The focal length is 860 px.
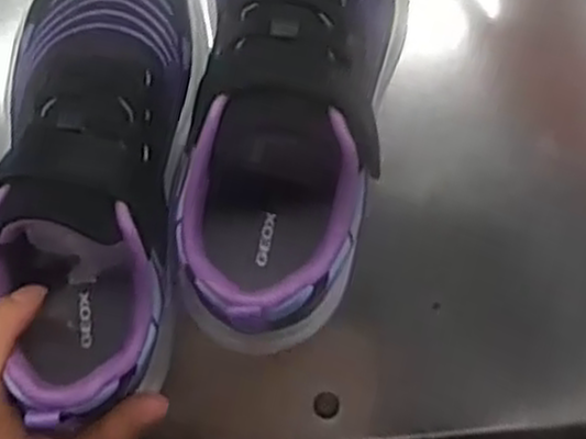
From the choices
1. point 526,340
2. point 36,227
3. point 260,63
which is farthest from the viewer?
point 526,340

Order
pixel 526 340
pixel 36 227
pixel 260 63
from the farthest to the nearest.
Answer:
pixel 526 340
pixel 36 227
pixel 260 63

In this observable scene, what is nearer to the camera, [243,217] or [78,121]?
[78,121]

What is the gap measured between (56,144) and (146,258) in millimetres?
55

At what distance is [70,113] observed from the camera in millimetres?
323

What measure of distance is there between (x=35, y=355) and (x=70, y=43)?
13.8 cm

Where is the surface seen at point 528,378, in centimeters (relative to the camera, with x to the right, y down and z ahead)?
(10.3, 6.9, 40.1)

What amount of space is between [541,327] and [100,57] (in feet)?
0.74

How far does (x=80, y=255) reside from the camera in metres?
0.37

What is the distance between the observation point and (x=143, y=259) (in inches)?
12.59

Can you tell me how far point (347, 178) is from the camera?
32.1cm

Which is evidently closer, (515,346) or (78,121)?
(78,121)

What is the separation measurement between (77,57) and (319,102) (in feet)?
0.35

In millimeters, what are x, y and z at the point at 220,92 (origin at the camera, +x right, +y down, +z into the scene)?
(-26, -46, 309)

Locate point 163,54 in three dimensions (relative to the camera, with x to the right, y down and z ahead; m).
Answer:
(-0.054, -0.068, 0.351)

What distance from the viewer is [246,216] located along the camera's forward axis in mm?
371

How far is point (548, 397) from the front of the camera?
397 millimetres

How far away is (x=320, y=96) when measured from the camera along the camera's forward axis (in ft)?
1.04

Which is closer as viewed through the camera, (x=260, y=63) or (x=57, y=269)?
(x=260, y=63)

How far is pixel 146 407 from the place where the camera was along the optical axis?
34.4cm

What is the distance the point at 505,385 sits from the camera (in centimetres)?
40.4

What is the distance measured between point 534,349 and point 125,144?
20.4cm
